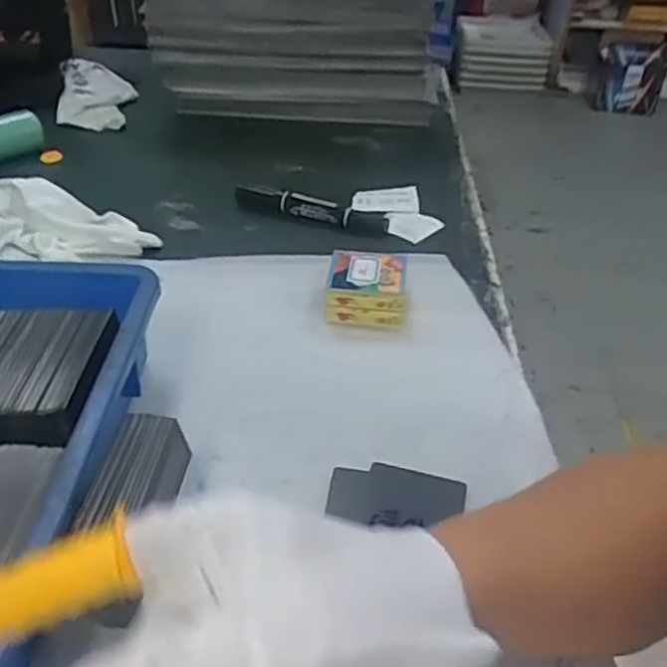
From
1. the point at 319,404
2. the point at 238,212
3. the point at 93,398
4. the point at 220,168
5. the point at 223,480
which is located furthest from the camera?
the point at 220,168

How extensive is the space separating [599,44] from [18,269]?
2415mm

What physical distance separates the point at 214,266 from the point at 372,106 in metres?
0.319

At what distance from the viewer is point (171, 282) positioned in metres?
0.522

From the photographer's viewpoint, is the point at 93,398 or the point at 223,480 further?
the point at 223,480

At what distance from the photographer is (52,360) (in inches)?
14.47

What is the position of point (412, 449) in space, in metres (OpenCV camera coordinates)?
(0.046, 0.067, 0.403)

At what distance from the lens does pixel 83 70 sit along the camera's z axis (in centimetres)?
79.2

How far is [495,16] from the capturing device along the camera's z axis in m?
2.483

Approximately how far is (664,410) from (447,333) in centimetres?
120.0

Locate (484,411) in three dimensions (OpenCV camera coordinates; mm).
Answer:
(93, 48, 429)

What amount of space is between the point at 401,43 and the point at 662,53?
1983 mm

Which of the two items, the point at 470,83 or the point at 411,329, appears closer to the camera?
the point at 411,329

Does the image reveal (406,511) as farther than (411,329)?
No

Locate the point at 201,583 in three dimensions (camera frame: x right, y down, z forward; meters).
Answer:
(-0.040, 0.076, 0.212)

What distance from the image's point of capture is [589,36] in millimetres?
2373

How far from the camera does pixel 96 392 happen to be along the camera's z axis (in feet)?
1.135

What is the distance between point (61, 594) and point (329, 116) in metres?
0.660

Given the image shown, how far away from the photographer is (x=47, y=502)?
0.294m

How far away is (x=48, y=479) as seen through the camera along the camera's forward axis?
0.999 ft

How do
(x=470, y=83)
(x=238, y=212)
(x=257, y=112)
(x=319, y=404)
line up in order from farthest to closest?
1. (x=470, y=83)
2. (x=257, y=112)
3. (x=238, y=212)
4. (x=319, y=404)

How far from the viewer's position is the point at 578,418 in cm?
149.0

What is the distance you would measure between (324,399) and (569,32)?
241.9cm
